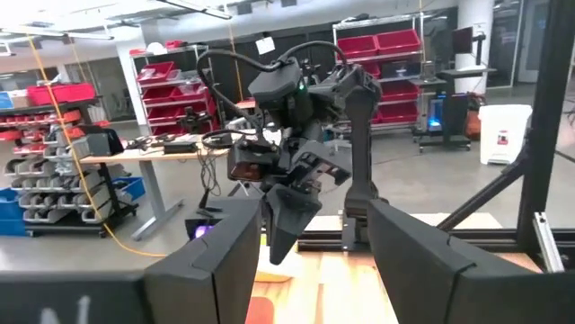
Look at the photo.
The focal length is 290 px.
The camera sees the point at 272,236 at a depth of 0.315 metres.
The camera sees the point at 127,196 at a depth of 2.993 metres.
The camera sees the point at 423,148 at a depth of 3.959 metres.
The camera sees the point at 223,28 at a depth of 4.895 metres.
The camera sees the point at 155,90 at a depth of 4.780 metres.
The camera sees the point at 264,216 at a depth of 0.351 metres.
